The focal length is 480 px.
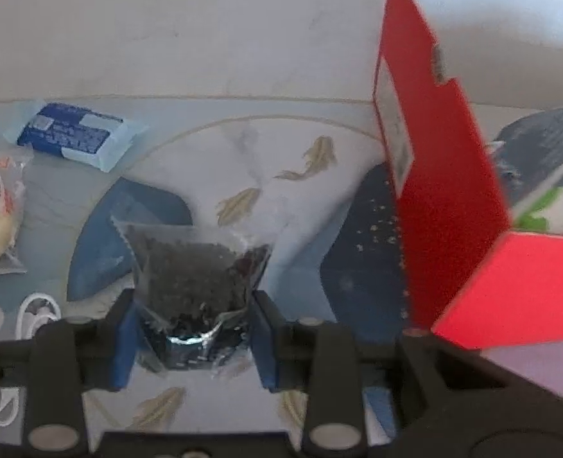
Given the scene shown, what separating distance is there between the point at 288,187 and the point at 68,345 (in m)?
0.233

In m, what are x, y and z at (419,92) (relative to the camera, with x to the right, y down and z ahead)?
(0.077, -0.072, 0.246)

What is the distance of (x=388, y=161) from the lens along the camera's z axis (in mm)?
318

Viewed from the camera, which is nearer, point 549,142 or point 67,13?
point 549,142

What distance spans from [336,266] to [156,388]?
0.119 meters

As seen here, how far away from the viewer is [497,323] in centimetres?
21.5

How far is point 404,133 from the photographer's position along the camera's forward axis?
27.9cm

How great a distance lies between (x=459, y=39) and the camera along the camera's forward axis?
310 millimetres

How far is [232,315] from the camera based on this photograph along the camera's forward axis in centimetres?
13.1

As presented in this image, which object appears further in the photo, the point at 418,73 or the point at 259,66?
the point at 259,66

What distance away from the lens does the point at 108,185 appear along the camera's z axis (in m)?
0.295

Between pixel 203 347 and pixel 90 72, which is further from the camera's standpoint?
pixel 90 72

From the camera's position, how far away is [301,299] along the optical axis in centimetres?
25.8

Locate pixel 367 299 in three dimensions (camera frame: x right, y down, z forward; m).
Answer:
(0.048, 0.039, 0.260)

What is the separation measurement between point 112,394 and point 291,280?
113 millimetres

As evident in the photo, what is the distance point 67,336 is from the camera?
0.273 feet

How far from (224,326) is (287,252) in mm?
147
